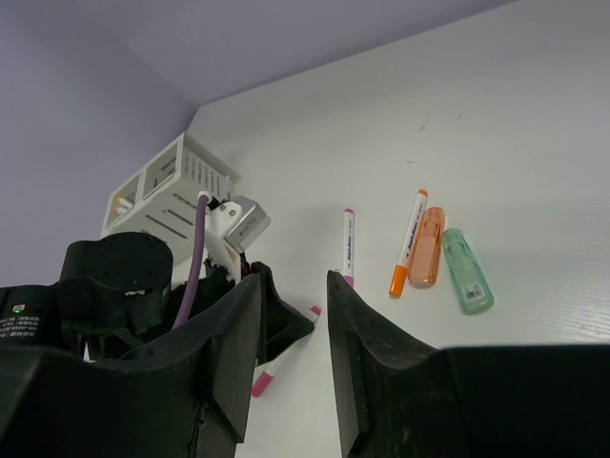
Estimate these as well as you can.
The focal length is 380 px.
| closer one (the mint-green marker @ (x=467, y=270), point (x=118, y=328)) | Point (x=118, y=328) |
| depth order the stubby orange marker @ (x=430, y=248) vs point (x=152, y=361) - farther | The stubby orange marker @ (x=430, y=248) |
| depth at the white organiser box @ (x=181, y=186) | 21 in |
| camera range to the orange-ended pen @ (x=408, y=240) | 15 in |
| the magenta-ended pen @ (x=348, y=240) depth value | 18 in |
| point (x=590, y=281) observed depth | 11 in |
| distance camera to point (x=518, y=291) | 12 in |
| the mint-green marker @ (x=467, y=270) distance from the magenta-ended pen @ (x=348, y=240) | 6 in |
